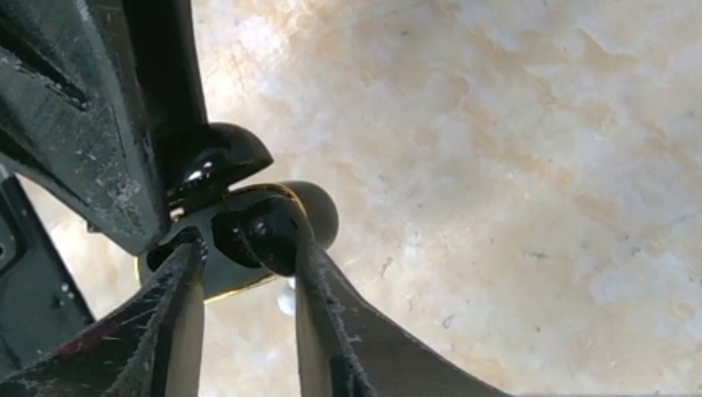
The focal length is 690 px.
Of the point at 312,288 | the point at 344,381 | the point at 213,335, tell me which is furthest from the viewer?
the point at 213,335

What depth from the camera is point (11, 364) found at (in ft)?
1.365

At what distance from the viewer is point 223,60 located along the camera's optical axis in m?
0.373

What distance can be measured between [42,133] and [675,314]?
27.0 centimetres

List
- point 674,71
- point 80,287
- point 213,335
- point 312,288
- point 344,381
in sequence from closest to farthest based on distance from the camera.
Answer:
1. point 344,381
2. point 312,288
3. point 674,71
4. point 213,335
5. point 80,287

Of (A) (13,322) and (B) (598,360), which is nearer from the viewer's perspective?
(B) (598,360)

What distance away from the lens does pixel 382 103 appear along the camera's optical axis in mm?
346

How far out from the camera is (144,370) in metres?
0.081

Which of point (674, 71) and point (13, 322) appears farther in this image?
point (13, 322)

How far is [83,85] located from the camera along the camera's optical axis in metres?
0.139

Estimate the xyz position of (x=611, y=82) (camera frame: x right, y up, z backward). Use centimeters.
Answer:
(11.3, 5.1, -31.5)

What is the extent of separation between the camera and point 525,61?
0.326 meters

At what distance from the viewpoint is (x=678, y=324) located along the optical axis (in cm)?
31.1

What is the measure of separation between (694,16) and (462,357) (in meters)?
0.180

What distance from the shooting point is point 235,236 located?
0.514ft

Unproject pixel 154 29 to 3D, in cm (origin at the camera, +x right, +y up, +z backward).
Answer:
(-4.7, 4.0, -16.0)

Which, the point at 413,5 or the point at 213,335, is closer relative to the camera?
the point at 413,5

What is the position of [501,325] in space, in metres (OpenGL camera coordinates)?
(0.068, -0.058, -0.333)

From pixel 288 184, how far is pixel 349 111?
19.1 centimetres

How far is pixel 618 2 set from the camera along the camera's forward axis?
0.313 metres

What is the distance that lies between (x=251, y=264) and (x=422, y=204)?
0.627ft

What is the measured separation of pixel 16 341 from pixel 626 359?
1.127ft

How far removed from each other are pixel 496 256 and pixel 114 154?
22.5 centimetres
